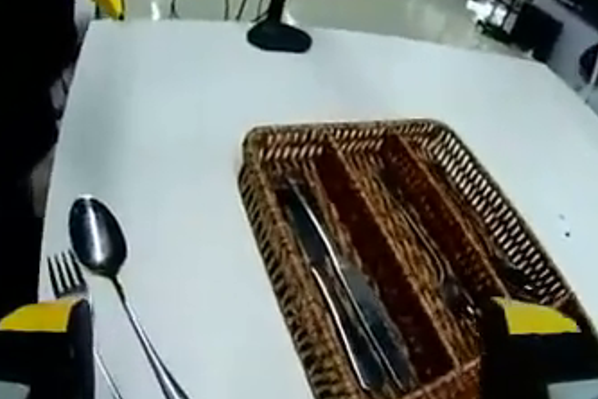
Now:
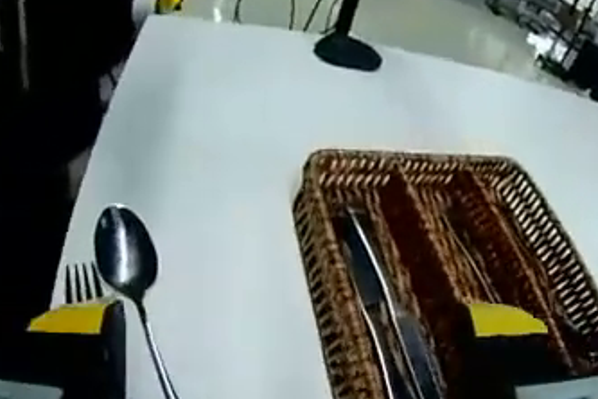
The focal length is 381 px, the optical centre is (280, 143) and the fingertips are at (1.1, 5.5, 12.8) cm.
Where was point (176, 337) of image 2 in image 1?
[151, 308]
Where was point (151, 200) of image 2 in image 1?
[113, 192]
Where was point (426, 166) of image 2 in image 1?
[355, 133]
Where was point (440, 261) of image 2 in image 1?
[373, 215]
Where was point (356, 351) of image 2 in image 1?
[303, 295]
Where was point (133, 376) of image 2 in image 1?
[115, 352]
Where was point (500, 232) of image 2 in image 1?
[429, 187]
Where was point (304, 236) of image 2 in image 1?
[250, 205]
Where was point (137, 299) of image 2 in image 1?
[112, 276]
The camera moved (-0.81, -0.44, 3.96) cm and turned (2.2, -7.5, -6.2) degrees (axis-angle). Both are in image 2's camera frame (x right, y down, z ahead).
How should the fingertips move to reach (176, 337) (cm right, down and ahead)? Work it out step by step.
Same point in image 1: (151, 308)
Lens distortion: too large to triangulate
Estimated depth ≈ 21.3 cm
Right of the camera ≈ -6.6 cm
Down from the camera ≈ 12.3 cm
From the fingertips = (right, down, depth) - fingertips = (-6.6, 12.3, 21.3) - (1.1, 5.5, 12.8) = (-7.7, 6.8, 8.5) cm
Between the fingers? no
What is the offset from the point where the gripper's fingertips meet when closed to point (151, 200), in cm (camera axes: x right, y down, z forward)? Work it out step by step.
Same point in image 1: (113, 192)
Lens distortion: too large to triangulate
Estimated depth ≈ 29.3 cm
Right of the camera ≈ -10.4 cm
Down from the camera ≈ 4.6 cm
From the fingertips = (right, down, depth) - fingertips = (-10.4, 4.6, 29.3) - (1.1, 5.5, 12.8) = (-11.5, -0.9, 16.5) cm
Between the fingers? no
